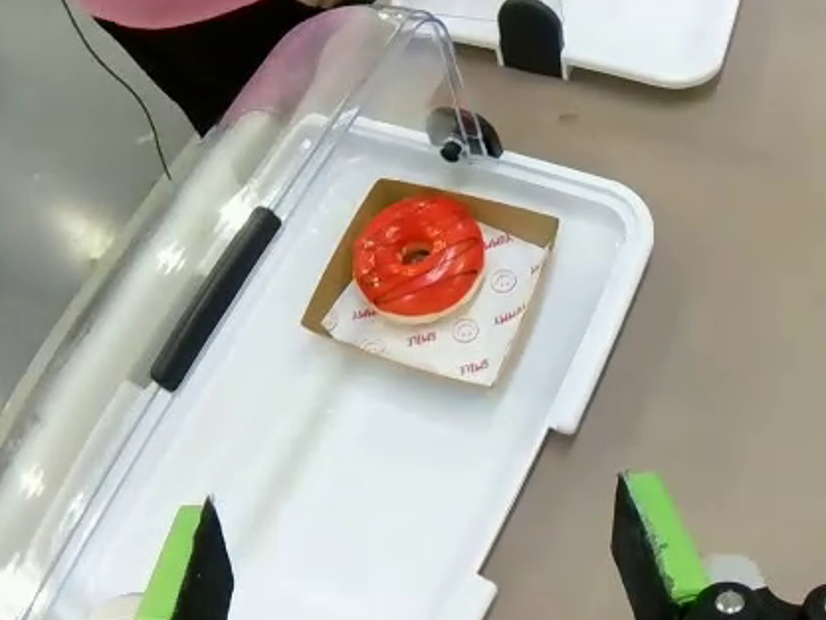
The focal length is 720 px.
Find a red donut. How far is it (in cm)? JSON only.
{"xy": [420, 250], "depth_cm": 49.4}
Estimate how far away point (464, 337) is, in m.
0.47
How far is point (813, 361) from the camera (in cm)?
41.7
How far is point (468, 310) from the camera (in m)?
0.48
